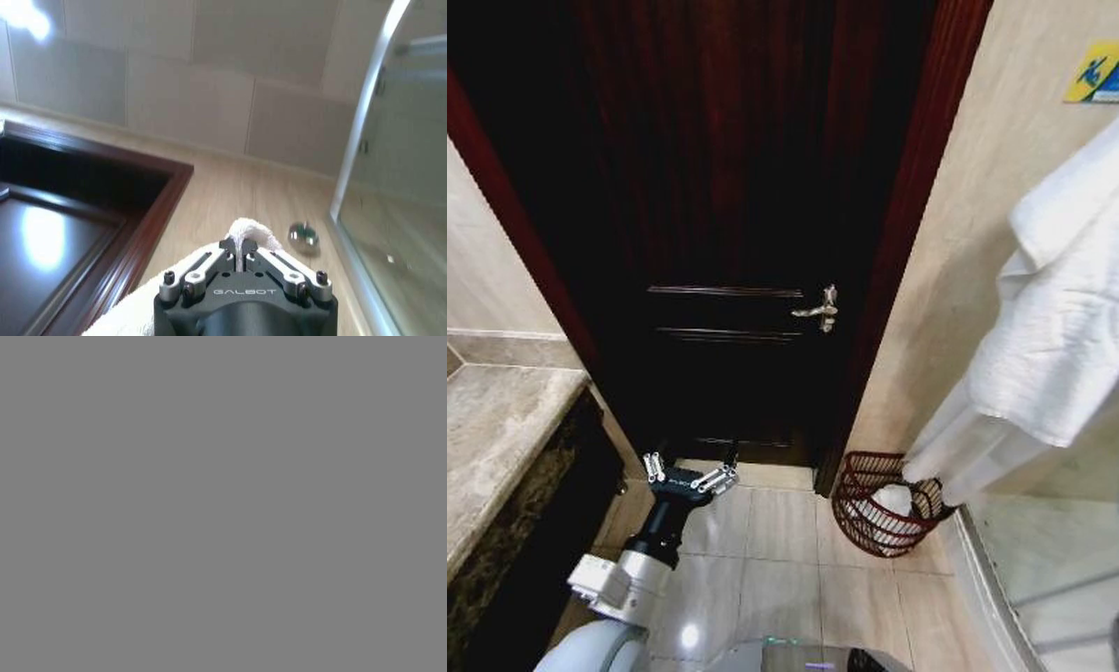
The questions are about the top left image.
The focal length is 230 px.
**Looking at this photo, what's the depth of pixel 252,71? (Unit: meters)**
Approximately 1.03m.

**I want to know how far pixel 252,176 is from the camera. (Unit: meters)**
Approximately 1.01m.

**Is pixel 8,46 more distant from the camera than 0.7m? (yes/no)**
Yes.

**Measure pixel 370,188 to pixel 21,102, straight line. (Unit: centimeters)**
Approximately 163cm.

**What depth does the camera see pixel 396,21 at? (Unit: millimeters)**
Approximately 607mm.

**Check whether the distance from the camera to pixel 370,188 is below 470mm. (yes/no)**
No.

